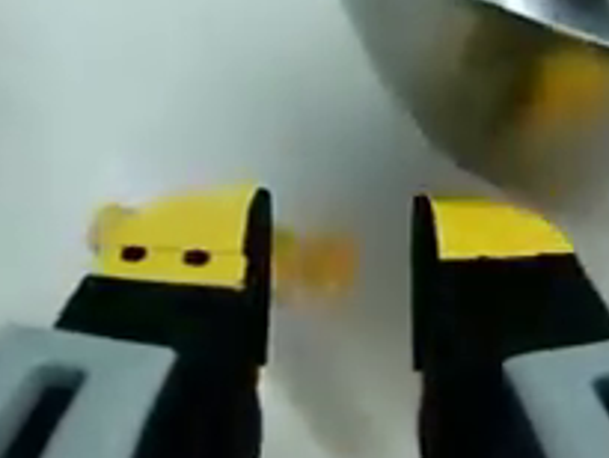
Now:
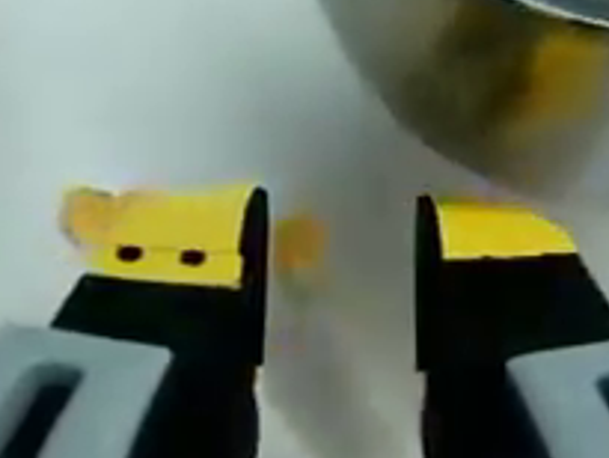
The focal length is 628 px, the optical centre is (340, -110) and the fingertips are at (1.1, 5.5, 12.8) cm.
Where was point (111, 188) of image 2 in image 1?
[136, 203]
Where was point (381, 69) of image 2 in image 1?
[412, 88]
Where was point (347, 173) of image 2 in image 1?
[375, 188]
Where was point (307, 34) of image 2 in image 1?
[339, 52]
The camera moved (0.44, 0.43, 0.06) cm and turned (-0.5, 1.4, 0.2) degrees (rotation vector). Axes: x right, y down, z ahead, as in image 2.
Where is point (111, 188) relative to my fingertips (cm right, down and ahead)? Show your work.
Same point in image 1: (136, 203)
Lens distortion: too large to triangulate
Depth ≈ 15.7 cm
Right of the camera ≈ -6.6 cm
Down from the camera ≈ 8.6 cm
Offset = (right, down, depth) − fingertips = (-6.6, 8.6, 15.7) − (1.1, 5.5, 12.8) = (-7.7, 3.1, 2.9) cm
If I closed now, would that point be between the fingertips? no
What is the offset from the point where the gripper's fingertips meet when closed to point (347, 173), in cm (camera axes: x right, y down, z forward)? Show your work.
Same point in image 1: (375, 188)
Lens distortion: too large to triangulate
Depth ≈ 18.1 cm
Right of the camera ≈ 0.2 cm
Down from the camera ≈ 8.8 cm
Offset = (right, down, depth) − fingertips = (0.2, 8.8, 18.1) − (1.1, 5.5, 12.8) = (-0.9, 3.3, 5.3) cm
If I closed now, would that point be between the fingertips? no
